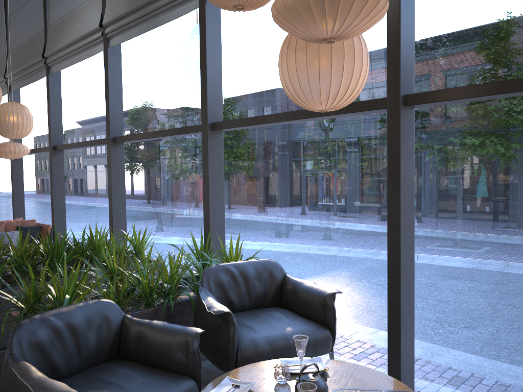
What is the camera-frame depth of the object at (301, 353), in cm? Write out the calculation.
Opposite edges: (293, 336), (301, 371)
Actual size across the view ≈ 19.0 cm
Size in pixels = √((301 − 293)² + (371 − 336)²) = 36 px
Focal length ≈ 450 px
Distance = focal length × actual size ÷ size in pixels = 450 × 19.0 ÷ 36 = 237.5 cm
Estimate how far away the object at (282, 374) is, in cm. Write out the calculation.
Opposite edges: (280, 362), (280, 384)
Actual size across the view ≈ 11.3 cm
Size in pixels = 384 − 362 = 22 px
Distance = focal length × actual size ÷ size in pixels = 450 × 11.3 ÷ 22 = 231.1 cm
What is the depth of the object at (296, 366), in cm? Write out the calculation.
Opposite edges: (279, 362), (322, 360)
Actual size across the view ≈ 24.4 cm
Size in pixels = √((322 − 279)² + (362 − 360)²) = 43 px
Distance = focal length × actual size ÷ size in pixels = 450 × 24.4 ÷ 43 = 255.3 cm
